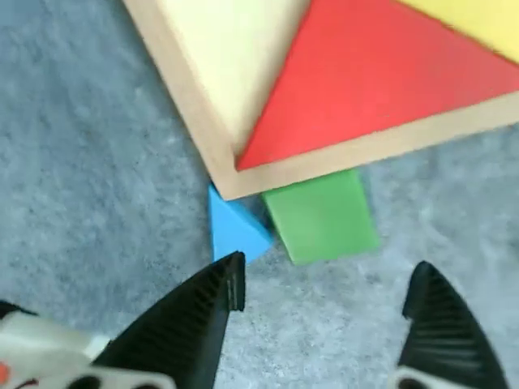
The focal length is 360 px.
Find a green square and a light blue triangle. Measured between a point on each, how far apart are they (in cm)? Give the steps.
Green square: at (320, 215), depth ~ 13.7 cm
Light blue triangle: at (230, 227), depth ~ 14.5 cm
Offset across the image ~ 3.5 cm
Depth offset = 14.5 - 13.7 = 0.8 cm
Total distance = sqrt(offset across the image**2 + depth offset**2) = sqrt(3.5**2 + 0.8**2) = 3.6 cm
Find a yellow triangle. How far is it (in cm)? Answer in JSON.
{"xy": [478, 20], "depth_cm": 10.2}
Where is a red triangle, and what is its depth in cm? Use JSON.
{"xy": [381, 73], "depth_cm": 11.1}
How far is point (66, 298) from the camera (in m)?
0.187
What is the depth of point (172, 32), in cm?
11.3
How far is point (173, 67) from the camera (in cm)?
11.8
